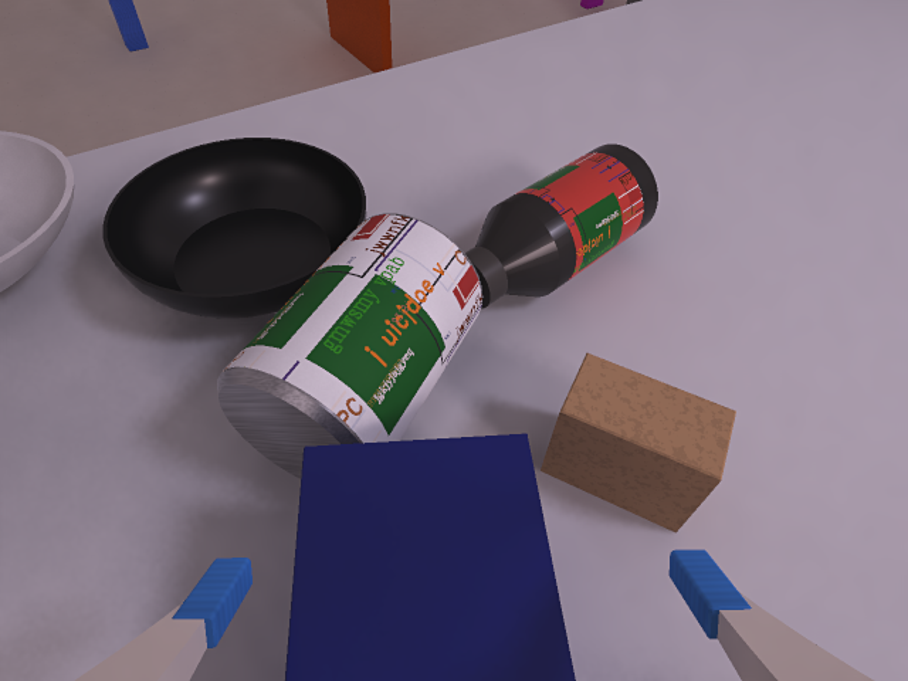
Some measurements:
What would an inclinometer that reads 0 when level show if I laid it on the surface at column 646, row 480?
90°.

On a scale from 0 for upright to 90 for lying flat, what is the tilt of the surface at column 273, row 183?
42°.

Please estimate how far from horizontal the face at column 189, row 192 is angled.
55°.

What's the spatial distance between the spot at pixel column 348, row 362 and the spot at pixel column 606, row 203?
179 millimetres.

